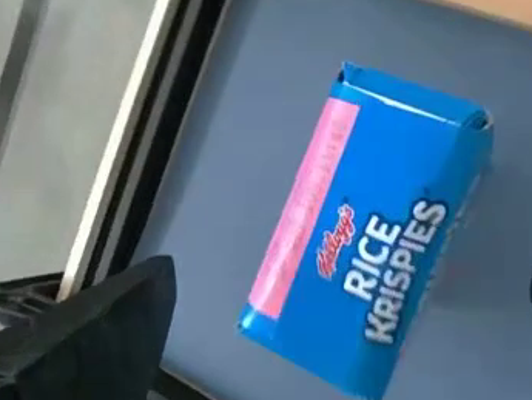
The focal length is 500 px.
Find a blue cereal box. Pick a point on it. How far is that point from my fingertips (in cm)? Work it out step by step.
Where the fingertips would meet: at (357, 278), depth ≈ 11.0 cm
Blue cereal box: at (397, 155), depth ≈ 11.3 cm
Ahead = object depth − fingertip depth = 11.3 − 11.0 = 0.3 cm
Right of the fingertips ≈ 0.9 cm
Down from the fingertips ≈ -2.7 cm
Total distance = √(ahead² + right² + down²) = √(0.3² + 0.9² + (-2.7)²) = 2.9 cm
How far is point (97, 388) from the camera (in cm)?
7.6
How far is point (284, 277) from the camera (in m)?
0.121
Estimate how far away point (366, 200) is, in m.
0.115
